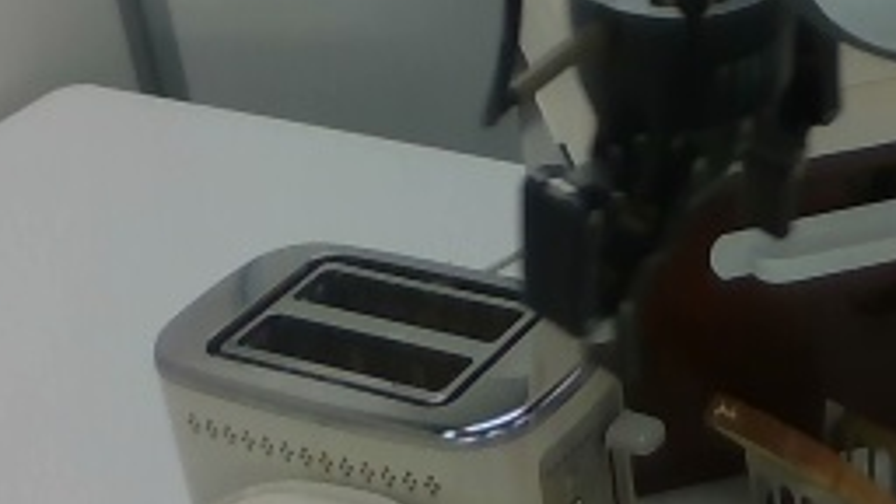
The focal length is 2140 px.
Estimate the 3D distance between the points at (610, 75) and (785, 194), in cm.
13.7
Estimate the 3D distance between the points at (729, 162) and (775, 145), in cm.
1.9
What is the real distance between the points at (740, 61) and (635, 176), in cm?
6.0
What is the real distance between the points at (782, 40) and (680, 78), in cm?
3.8
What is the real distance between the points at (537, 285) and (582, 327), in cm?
2.2
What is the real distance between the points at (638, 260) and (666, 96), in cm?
7.3
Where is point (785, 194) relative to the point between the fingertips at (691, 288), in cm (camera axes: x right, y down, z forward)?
3.6, -3.6, -0.2
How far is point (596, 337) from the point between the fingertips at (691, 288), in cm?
6.2
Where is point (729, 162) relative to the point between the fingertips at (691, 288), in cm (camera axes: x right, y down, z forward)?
1.3, -4.4, -5.0
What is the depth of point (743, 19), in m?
0.672
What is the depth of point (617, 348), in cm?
77.2
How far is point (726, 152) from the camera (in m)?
0.755
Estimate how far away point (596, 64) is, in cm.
69.4
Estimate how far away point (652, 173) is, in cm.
72.3
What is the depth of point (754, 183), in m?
0.819
